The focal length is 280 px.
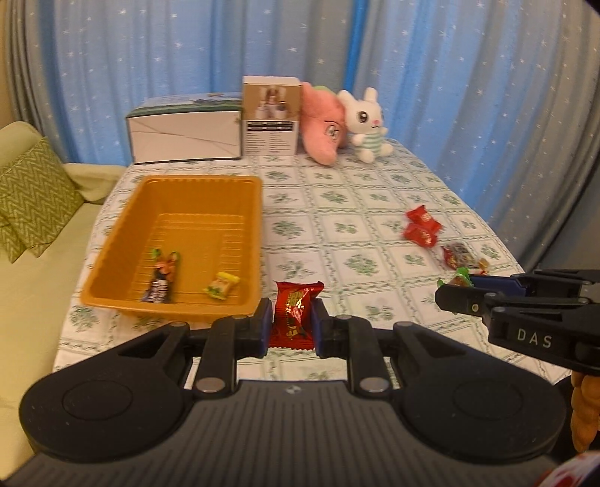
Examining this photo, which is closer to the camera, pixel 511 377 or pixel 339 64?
pixel 511 377

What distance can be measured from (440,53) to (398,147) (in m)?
0.383

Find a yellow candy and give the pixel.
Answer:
(222, 286)

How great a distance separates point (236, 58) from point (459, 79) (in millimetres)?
773

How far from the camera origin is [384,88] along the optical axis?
2.490 feet

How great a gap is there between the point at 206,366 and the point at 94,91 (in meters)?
1.282

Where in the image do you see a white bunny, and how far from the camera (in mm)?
[367, 125], 629 mm

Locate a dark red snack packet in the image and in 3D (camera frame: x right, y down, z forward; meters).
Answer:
(294, 312), at (0.001, 0.039, 0.140)

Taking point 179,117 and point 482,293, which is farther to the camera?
point 179,117

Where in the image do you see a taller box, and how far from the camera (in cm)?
(270, 116), 60.5 cm

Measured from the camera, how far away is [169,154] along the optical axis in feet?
1.958

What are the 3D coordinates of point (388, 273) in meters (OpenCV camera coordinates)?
(0.147, 0.056, 0.411)

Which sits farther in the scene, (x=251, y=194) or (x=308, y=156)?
(x=308, y=156)

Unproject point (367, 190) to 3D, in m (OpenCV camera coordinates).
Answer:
(0.161, -0.101, 0.583)

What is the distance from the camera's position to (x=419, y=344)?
77 mm

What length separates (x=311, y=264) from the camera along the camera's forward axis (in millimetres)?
414

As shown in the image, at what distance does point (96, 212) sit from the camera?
0.951 m

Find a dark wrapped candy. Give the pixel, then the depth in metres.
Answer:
(162, 275), 0.336 metres

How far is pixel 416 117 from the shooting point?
2.836 ft

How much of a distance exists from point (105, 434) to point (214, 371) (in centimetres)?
3.5

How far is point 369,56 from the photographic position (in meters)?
0.691

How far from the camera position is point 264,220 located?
1.571 ft

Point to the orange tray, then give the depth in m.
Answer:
(112, 247), 0.317 m
